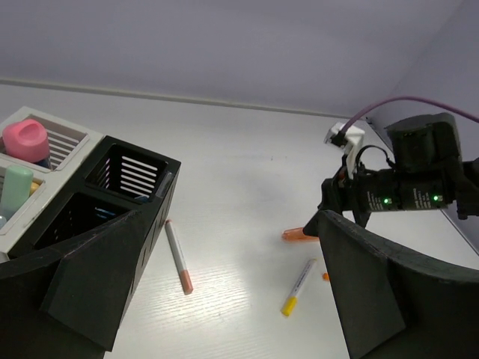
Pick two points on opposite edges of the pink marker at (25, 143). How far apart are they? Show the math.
Real span ≈ 4.6 cm
Edges: (23, 120), (27, 162)
Span in pixels = √((27 − 23)² + (162 − 120)²) = 42 px
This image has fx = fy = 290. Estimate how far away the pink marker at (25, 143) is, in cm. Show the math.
Depth = focal length × real span / span in pixels = 290 × 4.6 / 42 = 31.8 cm
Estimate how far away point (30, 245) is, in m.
0.268
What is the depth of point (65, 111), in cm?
57.0
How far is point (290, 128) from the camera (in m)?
0.802
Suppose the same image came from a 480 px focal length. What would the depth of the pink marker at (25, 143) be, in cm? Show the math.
Depth = focal length × real span / span in pixels = 480 × 4.6 / 42 = 52.6 cm
